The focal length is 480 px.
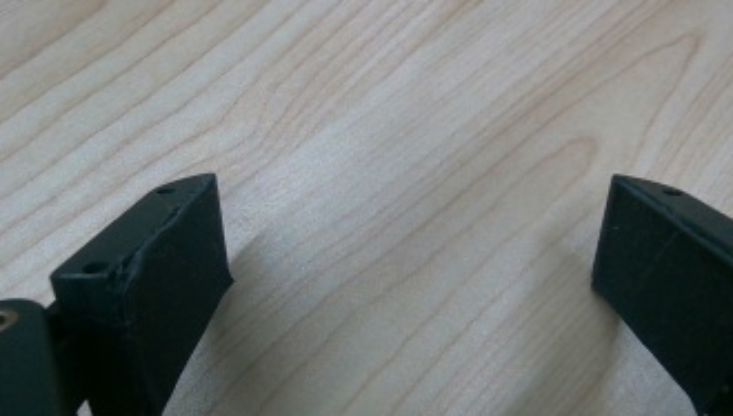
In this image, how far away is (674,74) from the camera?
4.95 inches

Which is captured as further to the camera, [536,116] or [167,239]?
[536,116]

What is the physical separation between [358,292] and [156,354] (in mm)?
43

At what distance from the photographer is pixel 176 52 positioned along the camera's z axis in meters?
0.131

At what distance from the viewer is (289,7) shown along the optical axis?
0.448ft

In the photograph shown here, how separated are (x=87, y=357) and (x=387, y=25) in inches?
4.20

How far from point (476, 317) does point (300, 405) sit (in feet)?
0.131

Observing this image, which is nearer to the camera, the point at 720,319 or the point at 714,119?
the point at 720,319

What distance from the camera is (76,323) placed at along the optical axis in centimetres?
6.5

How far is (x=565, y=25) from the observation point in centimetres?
13.3

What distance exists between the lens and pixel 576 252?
0.347 ft

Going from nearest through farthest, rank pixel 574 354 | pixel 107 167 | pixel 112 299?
pixel 112 299 < pixel 574 354 < pixel 107 167

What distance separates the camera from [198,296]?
0.280ft

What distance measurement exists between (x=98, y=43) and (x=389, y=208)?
92 mm

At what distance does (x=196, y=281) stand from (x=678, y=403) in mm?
96

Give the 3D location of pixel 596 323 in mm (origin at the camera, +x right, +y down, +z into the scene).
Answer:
(49, 24, 99)

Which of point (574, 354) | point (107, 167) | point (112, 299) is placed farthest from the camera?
point (107, 167)

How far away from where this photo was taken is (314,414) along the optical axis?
3.68 inches

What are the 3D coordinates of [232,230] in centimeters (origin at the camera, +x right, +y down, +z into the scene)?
(-3.0, 0.5, 11.0)

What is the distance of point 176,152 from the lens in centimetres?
11.8

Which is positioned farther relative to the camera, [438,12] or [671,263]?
[438,12]

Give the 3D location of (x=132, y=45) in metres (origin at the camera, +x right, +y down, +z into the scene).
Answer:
(-0.063, -0.043, 0.132)
